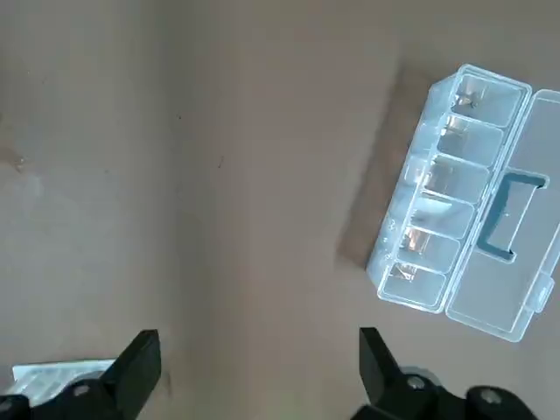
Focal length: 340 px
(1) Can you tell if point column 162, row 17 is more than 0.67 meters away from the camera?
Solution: no
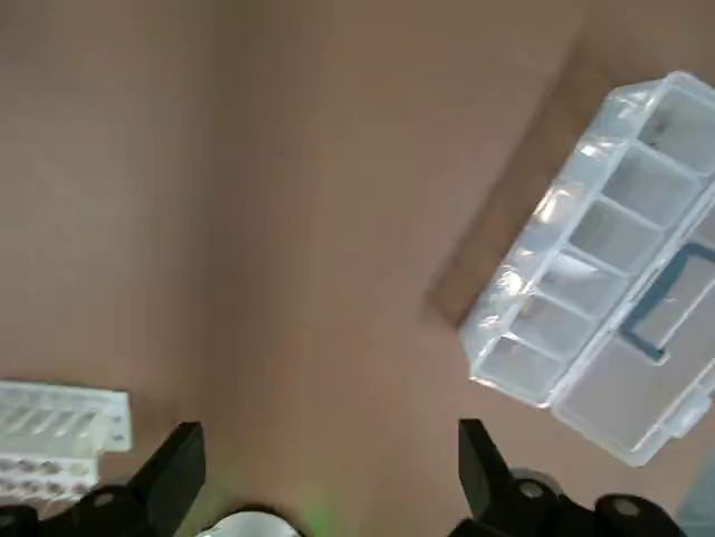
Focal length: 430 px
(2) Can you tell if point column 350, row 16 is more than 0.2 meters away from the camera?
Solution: yes
